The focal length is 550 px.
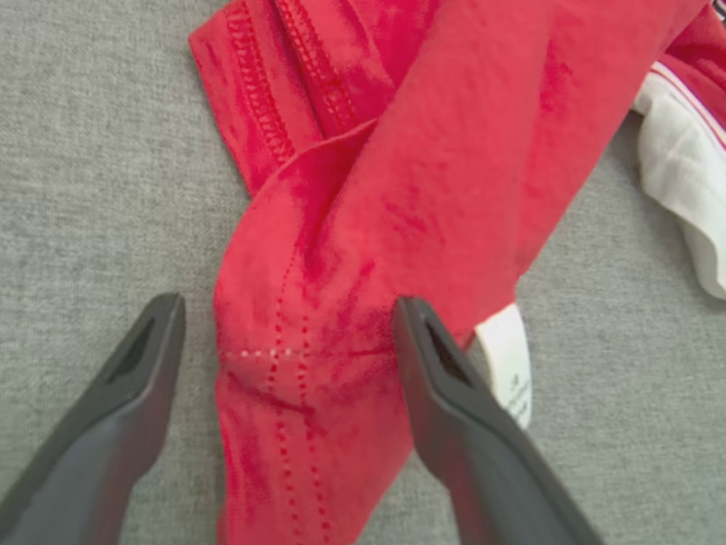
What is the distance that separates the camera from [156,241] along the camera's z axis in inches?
4.56

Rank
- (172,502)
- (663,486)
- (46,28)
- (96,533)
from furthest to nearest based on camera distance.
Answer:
(663,486) > (46,28) > (172,502) > (96,533)

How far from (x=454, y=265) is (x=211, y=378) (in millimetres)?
57

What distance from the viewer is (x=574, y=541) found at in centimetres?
6.6

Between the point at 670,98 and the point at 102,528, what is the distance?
8.57 inches

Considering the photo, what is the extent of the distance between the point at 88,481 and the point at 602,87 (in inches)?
6.51

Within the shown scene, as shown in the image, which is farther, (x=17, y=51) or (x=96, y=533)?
(x=17, y=51)

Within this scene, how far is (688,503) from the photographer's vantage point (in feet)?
0.552

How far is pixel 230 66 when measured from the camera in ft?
0.450

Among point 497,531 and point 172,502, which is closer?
point 497,531

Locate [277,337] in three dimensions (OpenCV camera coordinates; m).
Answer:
(-0.016, 0.013, 0.103)

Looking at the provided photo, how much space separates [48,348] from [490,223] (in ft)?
0.315

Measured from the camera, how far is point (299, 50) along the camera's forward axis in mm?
138

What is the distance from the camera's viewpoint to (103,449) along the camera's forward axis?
0.221 feet

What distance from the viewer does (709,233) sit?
0.191 m

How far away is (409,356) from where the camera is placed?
0.093 meters

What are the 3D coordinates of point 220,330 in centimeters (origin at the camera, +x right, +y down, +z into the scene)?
(-2.7, 1.1, 10.1)

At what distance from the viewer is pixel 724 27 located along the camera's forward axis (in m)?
0.232

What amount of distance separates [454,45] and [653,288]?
0.369 ft

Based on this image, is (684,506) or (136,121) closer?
(136,121)

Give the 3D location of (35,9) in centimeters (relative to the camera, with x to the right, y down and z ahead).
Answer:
(-8.2, -6.7, 12.5)

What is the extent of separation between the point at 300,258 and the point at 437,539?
0.071 m

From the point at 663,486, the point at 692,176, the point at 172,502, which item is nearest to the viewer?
the point at 172,502
